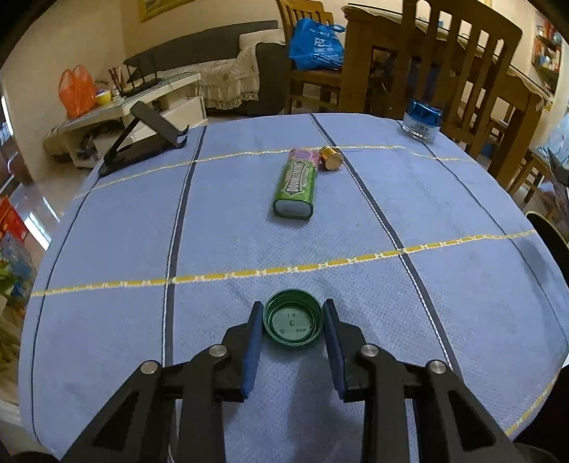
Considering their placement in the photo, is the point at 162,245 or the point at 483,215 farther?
the point at 483,215

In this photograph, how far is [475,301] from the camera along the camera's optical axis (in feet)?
0.39

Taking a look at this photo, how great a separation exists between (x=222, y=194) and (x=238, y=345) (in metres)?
0.14

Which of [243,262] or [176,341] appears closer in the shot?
[176,341]

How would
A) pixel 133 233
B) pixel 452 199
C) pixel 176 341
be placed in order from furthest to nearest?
pixel 452 199 → pixel 133 233 → pixel 176 341

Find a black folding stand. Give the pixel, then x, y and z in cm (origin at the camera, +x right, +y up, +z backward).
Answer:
(158, 123), at (-17.4, 15.2, -25.9)

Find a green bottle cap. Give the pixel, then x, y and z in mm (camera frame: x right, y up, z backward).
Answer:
(292, 322), at (4, -49, -118)

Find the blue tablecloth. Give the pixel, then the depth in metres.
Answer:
[114,329], 0.112 metres

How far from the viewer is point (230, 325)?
4.69 inches

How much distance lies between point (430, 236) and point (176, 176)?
9.85 inches

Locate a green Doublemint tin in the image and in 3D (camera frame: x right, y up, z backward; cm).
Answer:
[295,187], at (0.8, 3.4, -17.5)

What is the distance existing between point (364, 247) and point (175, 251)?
0.14 metres

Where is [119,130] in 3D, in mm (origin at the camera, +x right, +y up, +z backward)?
(-911, 580, -943)

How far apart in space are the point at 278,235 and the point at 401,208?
0.369 ft

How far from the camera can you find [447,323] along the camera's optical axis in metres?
0.11

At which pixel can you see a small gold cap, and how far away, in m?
[330,157], 0.213 m

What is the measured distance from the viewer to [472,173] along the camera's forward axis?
0.25m

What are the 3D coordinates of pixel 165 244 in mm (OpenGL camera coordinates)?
(-92, -8, -160)

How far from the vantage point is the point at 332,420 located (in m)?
0.08

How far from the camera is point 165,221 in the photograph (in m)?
0.18

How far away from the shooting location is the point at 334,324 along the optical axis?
0.09 metres

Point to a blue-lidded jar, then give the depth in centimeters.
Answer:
(421, 121), 28.4 centimeters

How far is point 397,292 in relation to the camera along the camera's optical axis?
130 millimetres
